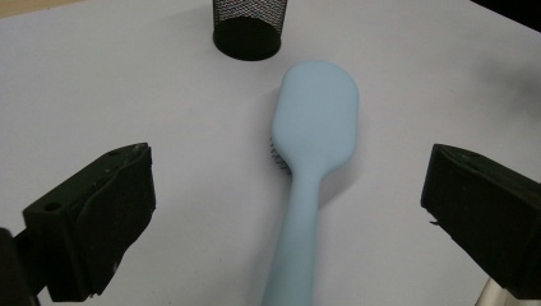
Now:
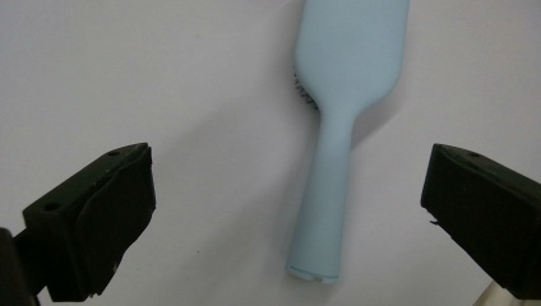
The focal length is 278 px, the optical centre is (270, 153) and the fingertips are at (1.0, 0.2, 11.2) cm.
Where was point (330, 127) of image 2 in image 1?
[300, 185]
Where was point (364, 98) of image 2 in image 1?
[328, 162]
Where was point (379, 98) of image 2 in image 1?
[340, 163]
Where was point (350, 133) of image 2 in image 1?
[317, 191]
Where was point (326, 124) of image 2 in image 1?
[296, 182]
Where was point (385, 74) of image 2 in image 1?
[344, 145]
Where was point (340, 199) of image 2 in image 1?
[310, 247]
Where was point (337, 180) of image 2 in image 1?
[307, 229]
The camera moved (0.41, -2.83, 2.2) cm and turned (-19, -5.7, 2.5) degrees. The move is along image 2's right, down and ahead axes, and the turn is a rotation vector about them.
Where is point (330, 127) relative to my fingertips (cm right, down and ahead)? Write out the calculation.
Same point in image 1: (300, 185)
Lens distortion: small
With the camera's turn undone = (300, 185) rotated by (19, 5.7, -2.5) degrees = (329, 89)
Shift in y = 89 − 127 = -38 px
Pixels from centre = 89 − 153 = -64 px
Depth = (focal length × move down − pixels from centre × move ahead) ÷ shift = (278 × (-2.83) − (-64) × 2.2) ÷ (-38) = (-786.74 − (-140.8)) ÷ (-38) = -645.94 ÷ (-38) = 17.0 cm
Right of the camera = (x − centre x) × depth ÷ focal length = (330 − 270) × 17.0 ÷ 278 = 3.7 cm
Down from the camera = (y − centre y) × depth ÷ focal length = (127 − 153) × 17.0 ÷ 278 = -1.6 cm
Offset = (right, down, depth) − fingertips = (3.7, -1.6, 17.0) − (1.0, 0.2, 11.2) = (2.7, -1.8, 5.8) cm
Between the fingers? no
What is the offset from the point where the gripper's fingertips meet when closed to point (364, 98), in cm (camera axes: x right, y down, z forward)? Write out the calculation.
Same point in image 1: (328, 162)
Lens distortion: small
With the camera's turn undone = (328, 162) rotated by (19, 5.7, -2.5) degrees = (360, 63)
Shift in y = 63 − 98 = -35 px
Pixels from centre = 63 − 153 = -90 px
Depth = (focal length × move down − pixels from centre × move ahead) ÷ shift = (278 × (-2.83) − (-90) × 2.2) ÷ (-35) = (-786.74 − (-198)) ÷ (-35) = -588.74 ÷ (-35) = 16.8 cm
Right of the camera = (x − centre x) × depth ÷ focal length = (364 − 270) × 16.8 ÷ 278 = 5.7 cm
Down from the camera = (y − centre y) × depth ÷ focal length = (98 − 153) × 16.8 ÷ 278 = -3.3 cm
Offset = (right, down, depth) − fingertips = (5.7, -3.3, 16.8) − (1.0, 0.2, 11.2) = (4.7, -3.5, 5.6) cm
Between the fingers? no
